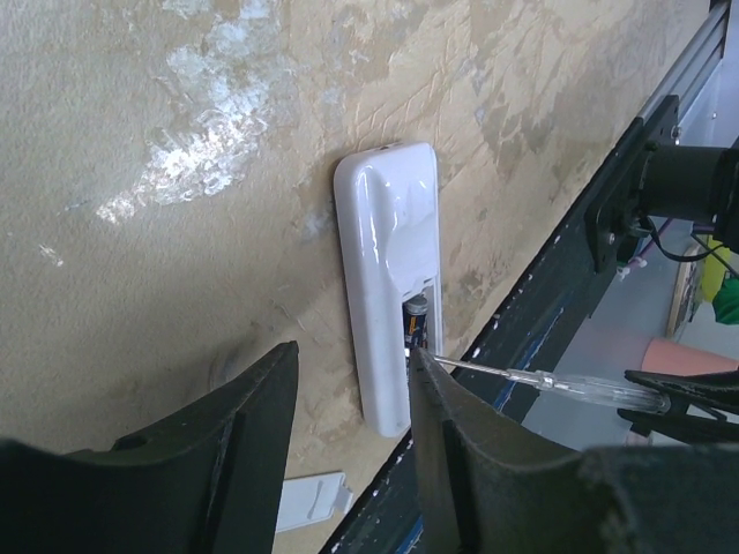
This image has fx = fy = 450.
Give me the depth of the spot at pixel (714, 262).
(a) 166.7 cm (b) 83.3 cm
b
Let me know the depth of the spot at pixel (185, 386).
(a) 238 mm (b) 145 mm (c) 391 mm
b
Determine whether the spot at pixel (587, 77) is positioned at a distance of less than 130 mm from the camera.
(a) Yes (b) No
b
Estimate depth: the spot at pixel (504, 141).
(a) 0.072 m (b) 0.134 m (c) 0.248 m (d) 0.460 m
c
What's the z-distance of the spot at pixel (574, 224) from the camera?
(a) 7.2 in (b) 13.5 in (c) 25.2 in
b
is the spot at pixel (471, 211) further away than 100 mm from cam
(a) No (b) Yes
b
